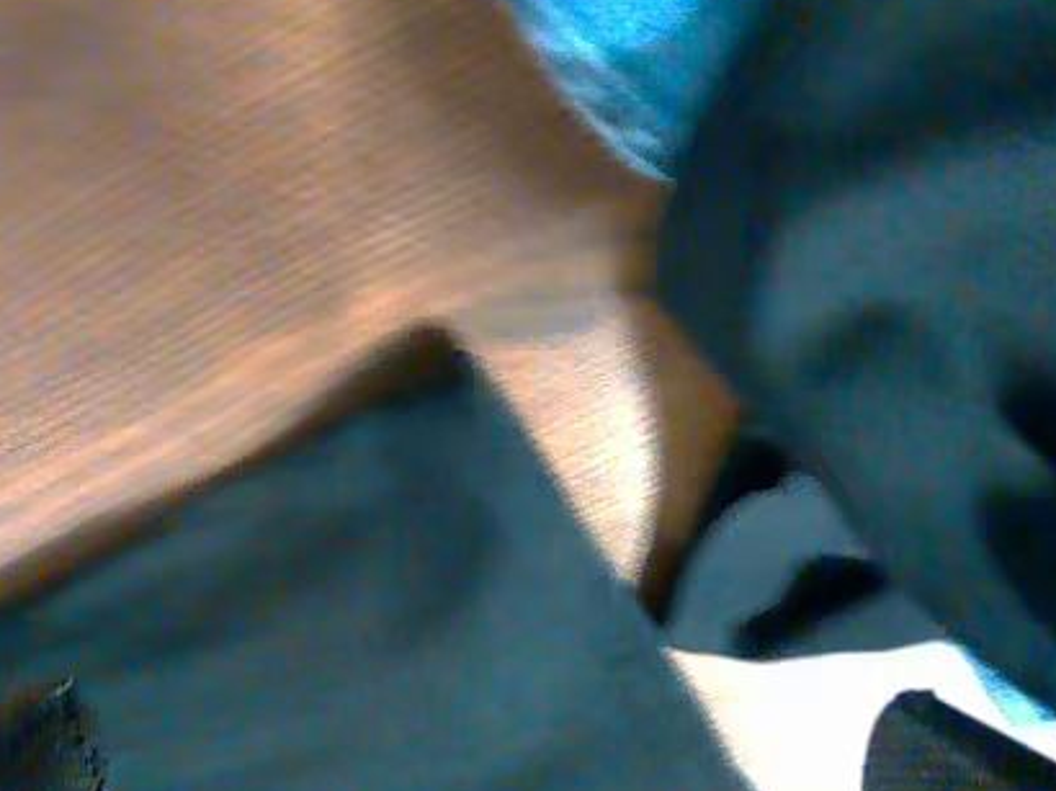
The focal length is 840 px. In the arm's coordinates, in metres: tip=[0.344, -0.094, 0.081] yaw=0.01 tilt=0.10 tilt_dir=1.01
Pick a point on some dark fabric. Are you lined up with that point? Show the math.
Dark fabric: at (356, 655)
Where the gripper would land: (465, 448)
Error right in the image ≈ -0.024 m
Error up in the image ≈ -0.048 m
Image right, in the arm's axes = (cos(yaw), sin(yaw)) = (cos(0.01), sin(0.01)) = (1.000, 0.010)
Image up, in the arm's axes = (-sin(yaw), cos(yaw)) = (-0.010, 1.000)
Move = error right * image right + error up * image up = -0.024 * (1.000, 0.010) + (-0.048) * (-0.010, 1.000) = (-0.024, -0.048) m
Target = tip + move = (0.344, -0.094) + (-0.024, -0.048) = (0.320, -0.142) m
Distance to move = sqrt((-0.024)^2 + (-0.048)^2) = 0.054 m
Lined up (within 0.02 m)? 0.054 >= 0.02, so no
